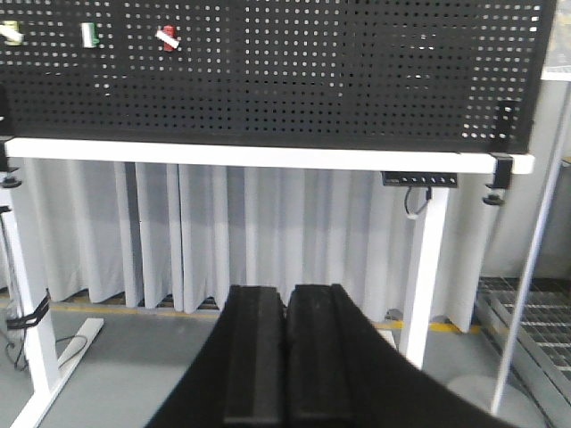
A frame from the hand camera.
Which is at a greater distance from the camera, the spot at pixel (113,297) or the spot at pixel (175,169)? the spot at pixel (113,297)
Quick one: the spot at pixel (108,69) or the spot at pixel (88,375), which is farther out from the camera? the spot at pixel (88,375)
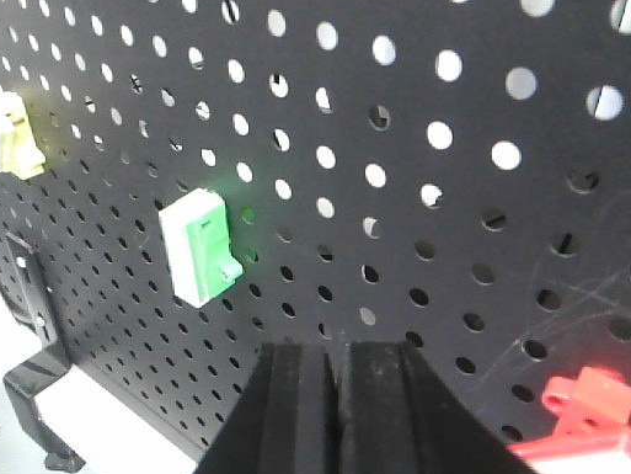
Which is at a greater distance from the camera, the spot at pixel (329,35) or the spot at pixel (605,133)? the spot at pixel (329,35)
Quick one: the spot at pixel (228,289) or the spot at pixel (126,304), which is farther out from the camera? the spot at pixel (126,304)
